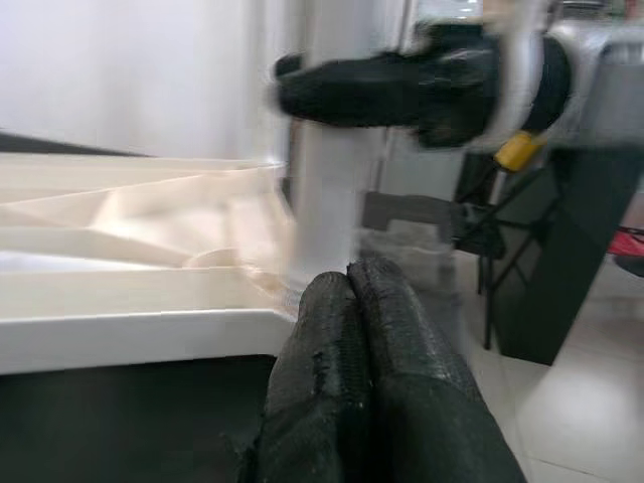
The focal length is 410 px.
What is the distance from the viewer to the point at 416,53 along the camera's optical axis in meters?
0.178

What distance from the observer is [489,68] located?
180mm

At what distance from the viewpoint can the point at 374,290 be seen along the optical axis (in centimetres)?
7.8

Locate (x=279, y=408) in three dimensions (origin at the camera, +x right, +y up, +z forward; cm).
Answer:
(-0.7, -2.6, 6.3)

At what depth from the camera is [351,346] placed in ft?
0.213

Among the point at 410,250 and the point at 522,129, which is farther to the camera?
the point at 410,250

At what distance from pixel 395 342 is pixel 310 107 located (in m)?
0.116

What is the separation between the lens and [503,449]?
0.061 metres

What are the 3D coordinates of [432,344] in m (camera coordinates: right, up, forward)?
(0.017, -0.016, 0.064)

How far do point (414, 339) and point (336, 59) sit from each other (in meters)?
0.135

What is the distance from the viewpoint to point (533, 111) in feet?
0.639

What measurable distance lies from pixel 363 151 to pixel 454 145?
0.049m

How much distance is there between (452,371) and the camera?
61 millimetres

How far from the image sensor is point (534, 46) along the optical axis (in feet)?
0.600

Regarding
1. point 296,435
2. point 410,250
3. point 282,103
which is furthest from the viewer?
point 410,250

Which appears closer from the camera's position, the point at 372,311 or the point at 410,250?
the point at 372,311

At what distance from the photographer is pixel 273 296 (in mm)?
229

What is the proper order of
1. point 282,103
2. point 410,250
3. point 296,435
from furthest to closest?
point 410,250 > point 282,103 > point 296,435

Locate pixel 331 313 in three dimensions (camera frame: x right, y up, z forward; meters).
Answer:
(0.001, -0.012, 0.070)

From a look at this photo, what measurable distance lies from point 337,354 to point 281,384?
0.033ft

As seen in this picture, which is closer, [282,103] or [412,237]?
[282,103]

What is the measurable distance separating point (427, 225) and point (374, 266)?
44.2cm
